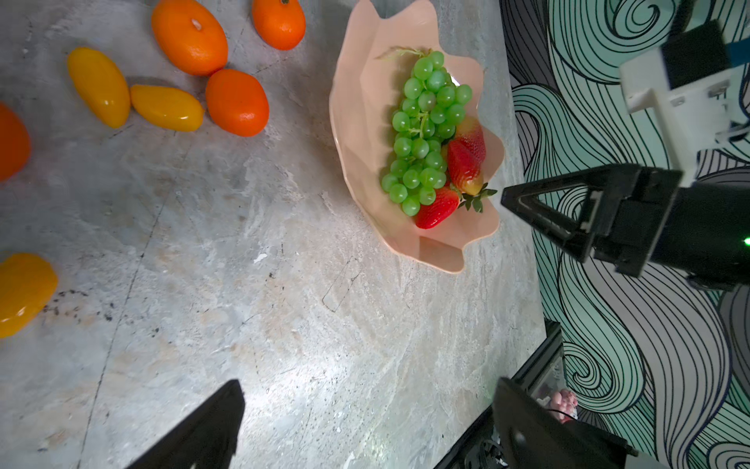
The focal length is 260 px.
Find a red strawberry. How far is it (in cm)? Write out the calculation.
Pixel: (436, 212)
Opposite edges: (421, 228), (453, 190)
Span in pixels = √((453 − 421)² + (228 − 190)²) = 50 px
Physical span ≈ 5.2 cm
Depth = focal length × physical span / span in pixels = 260 × 5.2 / 50 = 27.0 cm
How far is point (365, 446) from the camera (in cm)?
26.6
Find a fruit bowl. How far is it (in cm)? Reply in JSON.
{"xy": [371, 75], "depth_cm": 26.5}
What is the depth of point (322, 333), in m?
0.245
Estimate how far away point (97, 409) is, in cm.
15.5
